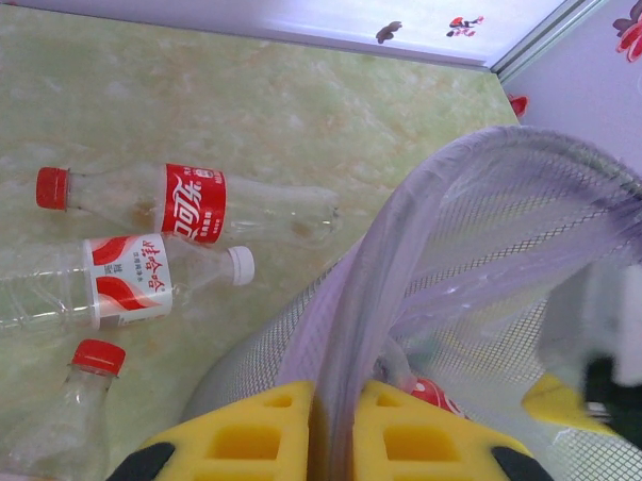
How far into the scene is the spot at (x=507, y=57), counting from the camera (millimetres)?
769
Straight-line distance, the spot at (x=486, y=446) to the spot at (x=507, y=57) (millimetres)?
858
The spot at (x=185, y=232): less than 700 mm from camera?
yes
Tell me how far it is between the spot at (x=185, y=232) and the spot at (x=372, y=108). I need it in millimetres.
334
